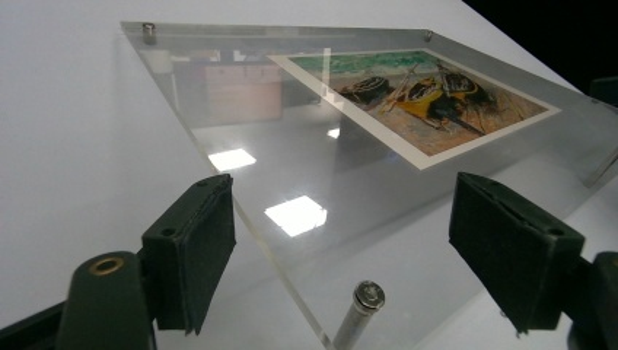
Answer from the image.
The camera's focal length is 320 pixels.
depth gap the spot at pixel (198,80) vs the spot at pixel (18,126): 5cm
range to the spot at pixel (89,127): 16cm
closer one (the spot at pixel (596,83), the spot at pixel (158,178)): The spot at pixel (158,178)
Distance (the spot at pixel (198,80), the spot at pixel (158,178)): 7cm
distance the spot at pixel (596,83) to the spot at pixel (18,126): 42cm
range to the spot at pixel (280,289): 14cm
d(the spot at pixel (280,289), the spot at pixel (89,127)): 13cm
